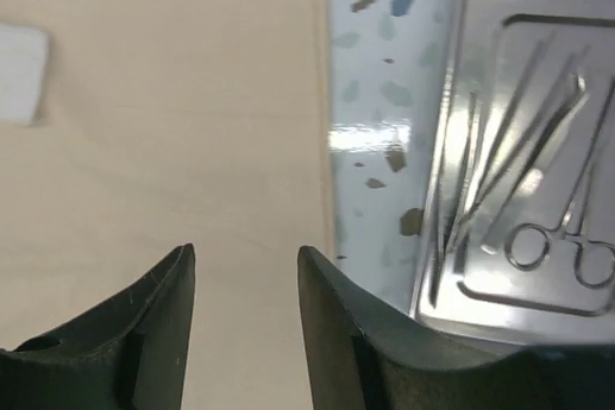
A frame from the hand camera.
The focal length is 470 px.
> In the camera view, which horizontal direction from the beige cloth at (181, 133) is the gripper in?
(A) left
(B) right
B
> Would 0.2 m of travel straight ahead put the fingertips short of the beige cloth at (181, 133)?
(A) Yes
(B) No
B
